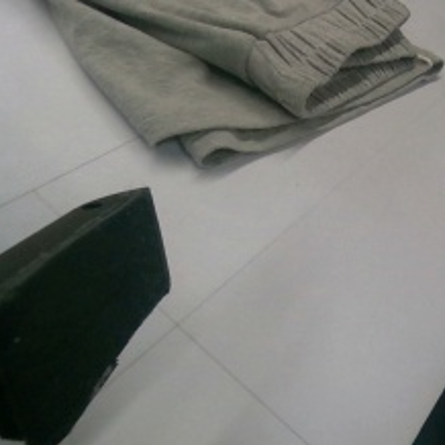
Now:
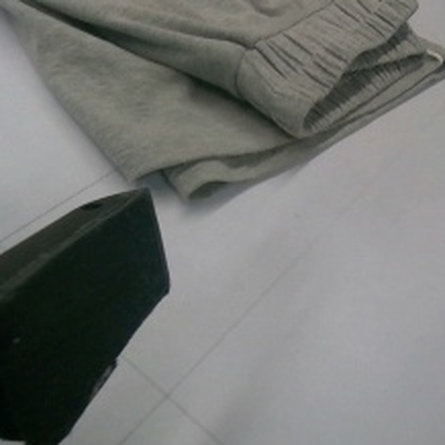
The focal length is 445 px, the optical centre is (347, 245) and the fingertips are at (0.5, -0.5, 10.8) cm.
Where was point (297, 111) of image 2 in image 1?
[300, 91]
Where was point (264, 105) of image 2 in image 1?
[271, 87]
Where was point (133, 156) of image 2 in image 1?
[155, 122]
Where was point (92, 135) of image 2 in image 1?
[119, 106]
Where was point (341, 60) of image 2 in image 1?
[341, 53]
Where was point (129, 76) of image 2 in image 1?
[153, 58]
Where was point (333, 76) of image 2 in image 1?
[333, 66]
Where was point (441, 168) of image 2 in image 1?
[430, 155]
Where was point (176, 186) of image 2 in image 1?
[191, 153]
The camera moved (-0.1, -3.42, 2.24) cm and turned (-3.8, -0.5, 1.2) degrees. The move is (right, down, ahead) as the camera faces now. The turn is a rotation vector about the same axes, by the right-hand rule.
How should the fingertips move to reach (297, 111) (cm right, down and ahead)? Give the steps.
Same point in image 1: (300, 91)
Lens distortion: small
Without the rotation = (300, 91) rotated by (3.8, 0.5, -1.2) degrees = (299, 58)
Shift in y = 58 − 111 = -53 px
Pixels from centre = 58 − 245 = -187 px
Depth = (focal length × move down − pixels from centre × move ahead) / shift = (445 × (-3.42) − (-187) × 2.24) / (-53) = (-1521.9 − (-418.88)) / (-53) = -1103.02 / (-53) = 20.8 cm
Right of the camera = (x − centre x) × depth / focal length = (297 − 347) × 20.8 / 445 = -2.3 cm
Down from the camera = (y − centre y) × depth / focal length = (111 − 245) × 20.8 / 445 = -6.3 cm
From the fingertips = (right, down, depth) − fingertips = (-2.3, -6.3, 20.8) − (0.5, -0.5, 10.8) = (-2.8, -5.8, 10.0) cm
Between the fingers? no
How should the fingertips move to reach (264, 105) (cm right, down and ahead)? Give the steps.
Same point in image 1: (271, 87)
Lens distortion: small
Without the rotation = (271, 87) rotated by (3.8, 0.5, -1.2) degrees = (269, 55)
Shift in y = 55 − 105 = -50 px
Pixels from centre = 55 − 245 = -190 px
Depth = (focal length × move down − pixels from centre × move ahead) / shift = (445 × (-3.42) − (-190) × 2.24) / (-50) = (-1521.9 − (-425.6)) / (-50) = -1096.3 / (-50) = 21.9 cm
Right of the camera = (x − centre x) × depth / focal length = (264 − 347) × 21.9 / 445 = -4.1 cm
Down from the camera = (y − centre y) × depth / focal length = (105 − 245) × 21.9 / 445 = -6.9 cm
From the fingertips = (right, down, depth) − fingertips = (-4.1, -6.9, 21.9) − (0.5, -0.5, 10.8) = (-4.6, -6.4, 11.1) cm
Between the fingers? no
